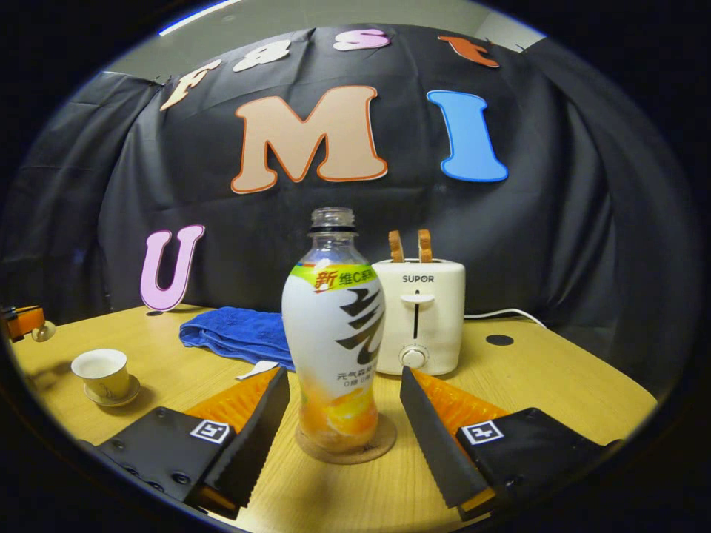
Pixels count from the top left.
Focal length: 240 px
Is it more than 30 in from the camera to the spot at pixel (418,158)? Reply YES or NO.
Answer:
NO
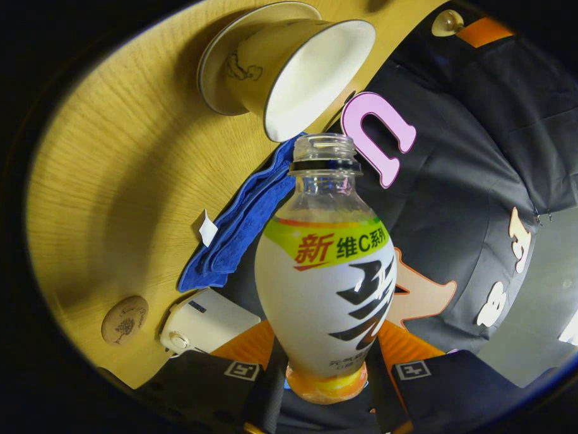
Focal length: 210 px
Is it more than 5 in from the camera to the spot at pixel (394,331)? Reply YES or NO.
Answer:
NO
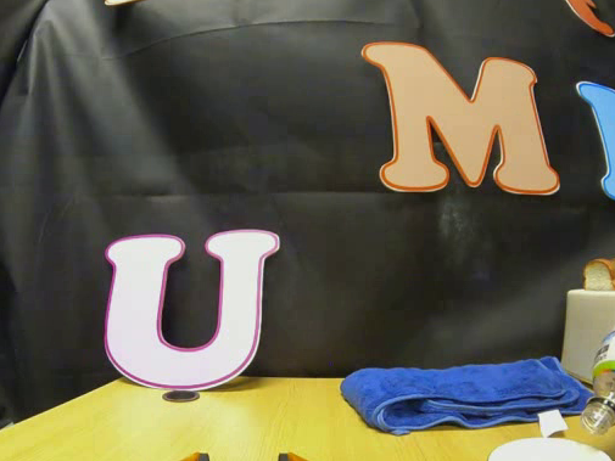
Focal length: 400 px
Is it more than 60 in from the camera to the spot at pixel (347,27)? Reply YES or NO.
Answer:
NO
